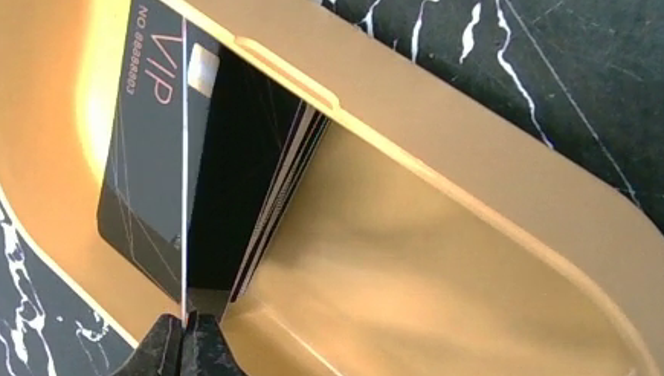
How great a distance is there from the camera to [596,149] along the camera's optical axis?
14.6 cm

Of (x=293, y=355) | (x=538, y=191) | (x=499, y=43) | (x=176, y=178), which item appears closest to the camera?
(x=538, y=191)

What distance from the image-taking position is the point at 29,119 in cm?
20.0

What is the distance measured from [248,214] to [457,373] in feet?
0.224

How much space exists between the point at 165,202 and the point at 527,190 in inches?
3.89

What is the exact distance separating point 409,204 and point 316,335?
2.12 inches

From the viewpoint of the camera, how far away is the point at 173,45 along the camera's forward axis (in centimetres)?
15.8

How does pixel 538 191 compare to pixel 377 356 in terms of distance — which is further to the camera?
pixel 377 356

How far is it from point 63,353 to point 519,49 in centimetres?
25.4

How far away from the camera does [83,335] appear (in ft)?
0.937

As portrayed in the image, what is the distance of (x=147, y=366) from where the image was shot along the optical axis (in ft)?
0.346

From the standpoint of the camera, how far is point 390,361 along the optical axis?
0.185 meters

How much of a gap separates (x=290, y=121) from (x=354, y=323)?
0.063 m

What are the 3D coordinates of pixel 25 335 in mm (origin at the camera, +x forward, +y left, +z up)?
(319, 159, -76)

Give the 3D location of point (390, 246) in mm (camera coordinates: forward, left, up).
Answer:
(174, -14, -15)

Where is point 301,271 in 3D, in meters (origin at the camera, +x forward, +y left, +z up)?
(0.194, 0.009, -0.024)

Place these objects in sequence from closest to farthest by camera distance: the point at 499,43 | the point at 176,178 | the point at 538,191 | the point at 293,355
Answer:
the point at 538,191 → the point at 499,43 → the point at 176,178 → the point at 293,355

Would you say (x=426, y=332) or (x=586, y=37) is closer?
(x=586, y=37)

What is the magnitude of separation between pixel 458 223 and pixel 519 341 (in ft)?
0.105

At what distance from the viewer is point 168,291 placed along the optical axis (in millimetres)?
197

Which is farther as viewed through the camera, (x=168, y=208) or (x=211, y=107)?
(x=168, y=208)

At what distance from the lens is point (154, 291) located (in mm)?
198

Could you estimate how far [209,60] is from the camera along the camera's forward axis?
15.2cm
